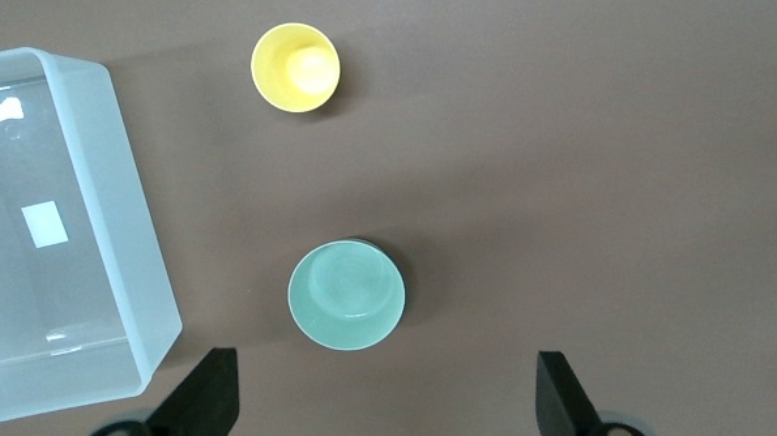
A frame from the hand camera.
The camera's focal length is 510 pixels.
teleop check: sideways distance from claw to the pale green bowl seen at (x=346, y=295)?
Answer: left by 7.3cm
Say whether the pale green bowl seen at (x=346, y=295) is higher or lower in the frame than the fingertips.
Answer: higher
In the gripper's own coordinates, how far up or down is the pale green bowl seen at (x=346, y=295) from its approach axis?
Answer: down by 11.3cm
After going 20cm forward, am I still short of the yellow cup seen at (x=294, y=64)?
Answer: yes
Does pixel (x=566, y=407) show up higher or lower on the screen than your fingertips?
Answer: lower
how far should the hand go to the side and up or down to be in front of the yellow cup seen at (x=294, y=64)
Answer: left by 11.8cm / up by 13.5cm
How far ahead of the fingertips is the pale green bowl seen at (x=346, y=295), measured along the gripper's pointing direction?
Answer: 38.4cm
